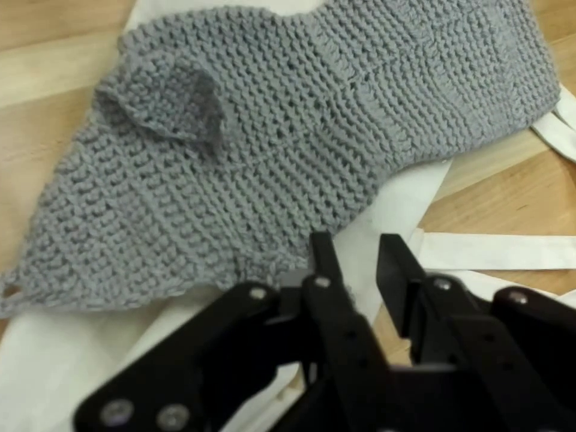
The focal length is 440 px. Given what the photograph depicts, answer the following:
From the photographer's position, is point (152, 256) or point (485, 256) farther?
point (485, 256)

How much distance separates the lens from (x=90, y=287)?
195mm

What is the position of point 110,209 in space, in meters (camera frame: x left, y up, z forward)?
(0.084, 0.003, 0.207)

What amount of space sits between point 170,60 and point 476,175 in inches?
8.84

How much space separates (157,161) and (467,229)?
0.22 meters

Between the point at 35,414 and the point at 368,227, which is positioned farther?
the point at 368,227

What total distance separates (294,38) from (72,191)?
0.15m

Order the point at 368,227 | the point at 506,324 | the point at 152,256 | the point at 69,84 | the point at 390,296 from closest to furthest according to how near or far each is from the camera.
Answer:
1. the point at 506,324
2. the point at 390,296
3. the point at 152,256
4. the point at 69,84
5. the point at 368,227

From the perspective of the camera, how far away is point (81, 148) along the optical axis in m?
0.21

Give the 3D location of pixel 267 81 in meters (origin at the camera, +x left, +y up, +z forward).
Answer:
(0.012, 0.076, 0.247)

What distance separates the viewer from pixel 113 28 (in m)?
0.23

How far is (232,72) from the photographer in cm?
23.9

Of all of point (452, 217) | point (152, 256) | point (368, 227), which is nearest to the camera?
point (152, 256)

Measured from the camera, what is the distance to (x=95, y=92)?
0.21 m

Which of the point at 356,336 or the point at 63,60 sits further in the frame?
the point at 63,60

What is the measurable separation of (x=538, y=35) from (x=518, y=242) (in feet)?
0.50

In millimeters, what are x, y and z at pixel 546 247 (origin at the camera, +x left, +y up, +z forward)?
(-191, -23, 328)

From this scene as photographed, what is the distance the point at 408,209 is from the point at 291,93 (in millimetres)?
101

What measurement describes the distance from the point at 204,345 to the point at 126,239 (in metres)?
0.12

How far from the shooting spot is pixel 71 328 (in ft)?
0.68

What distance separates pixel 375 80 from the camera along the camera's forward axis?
0.27 meters

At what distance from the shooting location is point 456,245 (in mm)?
303

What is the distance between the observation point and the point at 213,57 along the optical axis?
23.7 cm
